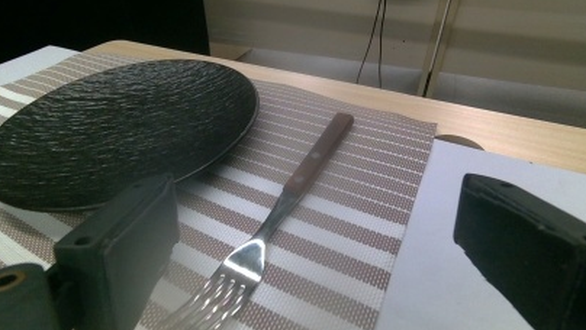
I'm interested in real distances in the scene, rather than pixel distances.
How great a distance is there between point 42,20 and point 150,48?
1.372 ft

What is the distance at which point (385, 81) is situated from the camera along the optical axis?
132.8 centimetres

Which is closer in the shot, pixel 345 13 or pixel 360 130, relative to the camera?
pixel 360 130

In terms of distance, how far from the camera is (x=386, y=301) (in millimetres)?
154

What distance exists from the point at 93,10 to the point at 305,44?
84.8 centimetres

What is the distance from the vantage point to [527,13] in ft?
3.46

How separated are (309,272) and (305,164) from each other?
3.15 inches

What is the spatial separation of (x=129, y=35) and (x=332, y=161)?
0.91 metres

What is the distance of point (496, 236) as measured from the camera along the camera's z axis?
7.9 centimetres

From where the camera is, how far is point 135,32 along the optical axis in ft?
3.00

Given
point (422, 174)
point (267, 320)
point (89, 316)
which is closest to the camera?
point (89, 316)

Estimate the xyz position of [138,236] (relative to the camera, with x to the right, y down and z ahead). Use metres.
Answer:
(-0.034, 0.016, 0.069)

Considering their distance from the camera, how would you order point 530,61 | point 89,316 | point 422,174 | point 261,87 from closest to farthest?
point 89,316, point 422,174, point 261,87, point 530,61

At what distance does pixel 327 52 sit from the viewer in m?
1.39

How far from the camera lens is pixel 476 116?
31.0 cm

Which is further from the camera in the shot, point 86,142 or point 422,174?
point 86,142

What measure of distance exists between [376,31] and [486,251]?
1.33 metres

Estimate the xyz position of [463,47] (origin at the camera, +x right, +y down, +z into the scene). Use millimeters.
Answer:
(643, -447, 1194)

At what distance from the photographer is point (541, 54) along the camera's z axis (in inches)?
43.28

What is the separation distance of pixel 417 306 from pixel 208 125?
0.20 meters

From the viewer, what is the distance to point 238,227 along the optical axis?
190mm

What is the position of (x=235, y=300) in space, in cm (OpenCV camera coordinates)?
(-2.9, 6.8, 15.6)
